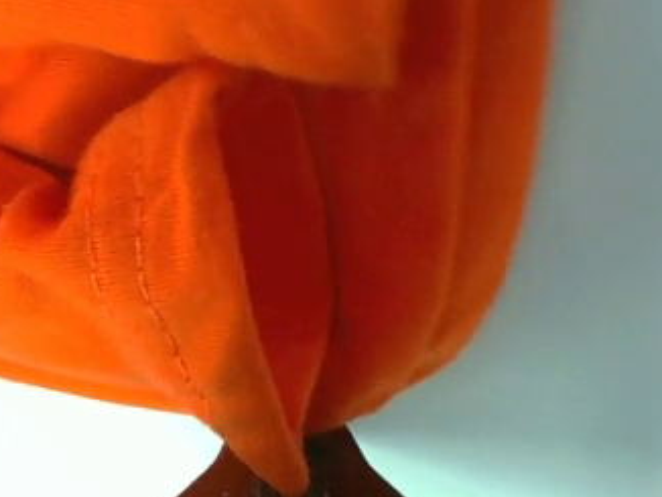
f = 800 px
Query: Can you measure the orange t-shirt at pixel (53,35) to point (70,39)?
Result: ~0.3 centimeters
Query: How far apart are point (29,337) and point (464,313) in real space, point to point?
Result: Straight line: 7.6 centimeters.
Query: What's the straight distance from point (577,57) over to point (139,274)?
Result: Estimated: 6.5 centimeters.
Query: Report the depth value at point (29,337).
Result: About 13.9 centimeters.
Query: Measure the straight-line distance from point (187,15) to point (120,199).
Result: Roughly 2.8 centimeters in a straight line.
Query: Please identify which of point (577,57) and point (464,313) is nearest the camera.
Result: It's point (577,57).
